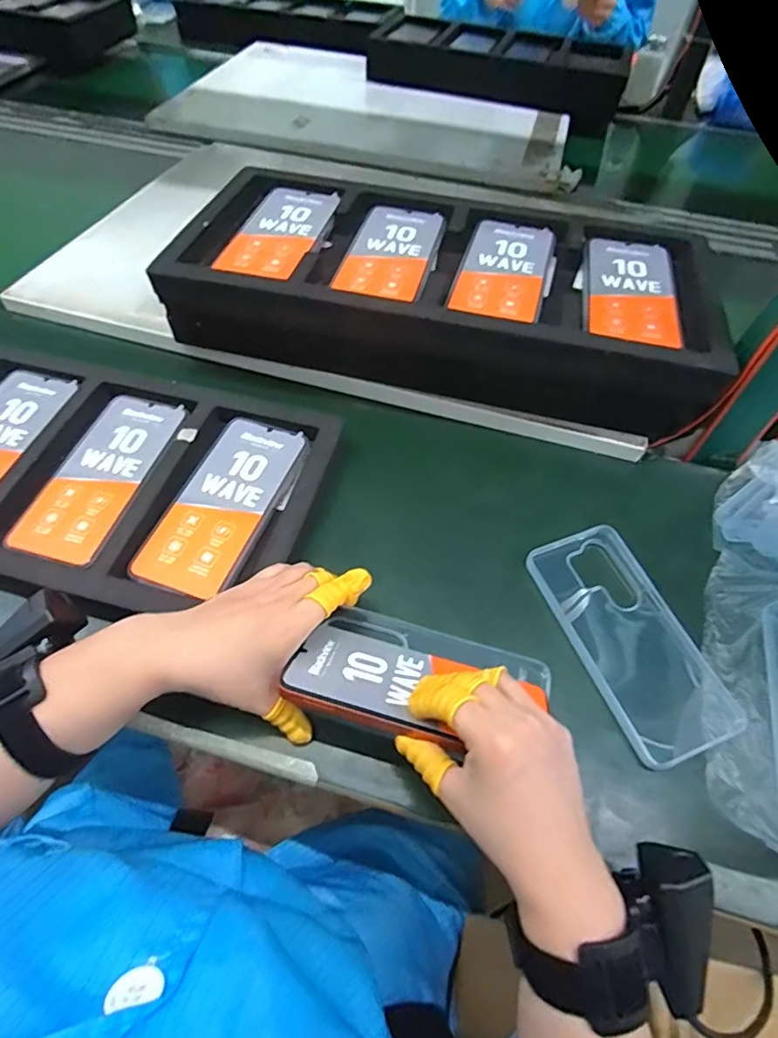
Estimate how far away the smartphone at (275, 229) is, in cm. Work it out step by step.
Edges: (212, 269), (337, 195)
True size parallel to the image plane ≈ 14.0 cm
Size in the image = √((337 − 212)² + (269 − 195)²) = 145 px
Focal length ≈ 530 px
Distance from the camera = focal length × true size / size in the image = 530 × 14.0 / 145 = 51.2 cm
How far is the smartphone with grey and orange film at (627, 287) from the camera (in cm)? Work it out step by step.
Edges: (634, 243), (634, 343)
True size parallel to the image plane ≈ 9.0 cm
Size in the image = 343 − 243 = 100 px
Distance from the camera = focal length × true size / size in the image = 530 × 9.0 / 100 = 47.7 cm
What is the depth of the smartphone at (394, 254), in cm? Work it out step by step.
Edges: (331, 287), (442, 217)
True size parallel to the image plane ≈ 12.4 cm
Size in the image = √((442 − 331)² + (287 − 217)²) = 131 px
Distance from the camera = focal length × true size / size in the image = 530 × 12.4 / 131 = 50.2 cm
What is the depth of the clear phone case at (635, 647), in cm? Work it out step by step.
Edges: (573, 534), (703, 752)
True size parallel to the image plane ≈ 19.1 cm
Size in the image = √((703 − 573)² + (752 − 534)²) = 254 px
Distance from the camera = focal length × true size / size in the image = 530 × 19.1 / 254 = 39.9 cm
